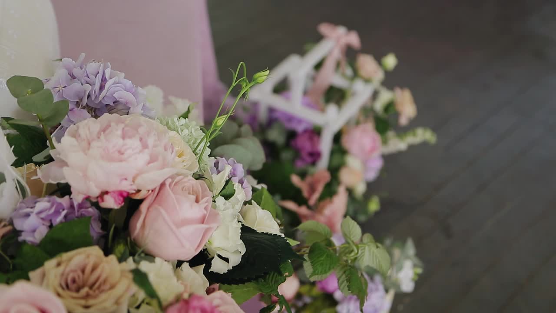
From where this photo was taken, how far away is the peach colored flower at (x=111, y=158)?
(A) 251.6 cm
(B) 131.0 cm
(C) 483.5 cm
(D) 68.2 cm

D

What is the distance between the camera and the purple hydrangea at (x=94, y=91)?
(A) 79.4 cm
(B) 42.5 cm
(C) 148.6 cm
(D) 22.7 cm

A

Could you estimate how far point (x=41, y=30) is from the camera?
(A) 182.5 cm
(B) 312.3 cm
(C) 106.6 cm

C

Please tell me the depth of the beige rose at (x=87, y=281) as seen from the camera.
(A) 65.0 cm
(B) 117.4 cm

A

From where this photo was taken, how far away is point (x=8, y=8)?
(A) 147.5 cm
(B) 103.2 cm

B

